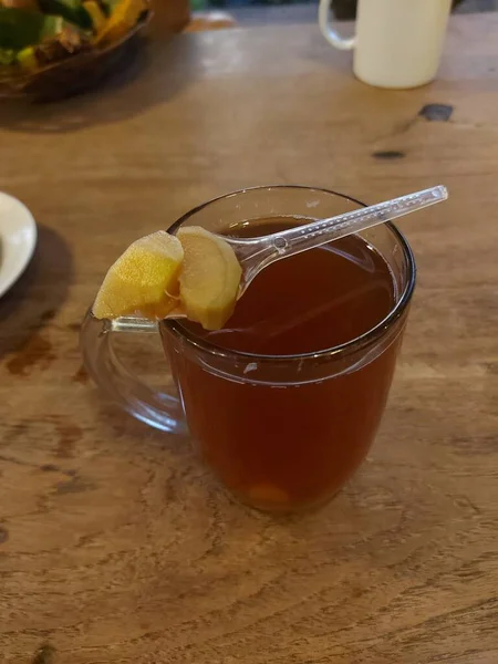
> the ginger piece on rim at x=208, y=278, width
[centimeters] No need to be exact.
About 2cm
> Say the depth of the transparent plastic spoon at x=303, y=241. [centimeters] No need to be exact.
About 37cm
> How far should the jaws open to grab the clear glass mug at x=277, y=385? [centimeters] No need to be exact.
About 10cm
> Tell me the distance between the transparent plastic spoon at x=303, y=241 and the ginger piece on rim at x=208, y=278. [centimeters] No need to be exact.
About 4cm
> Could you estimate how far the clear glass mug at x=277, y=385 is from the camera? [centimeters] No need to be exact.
About 35cm
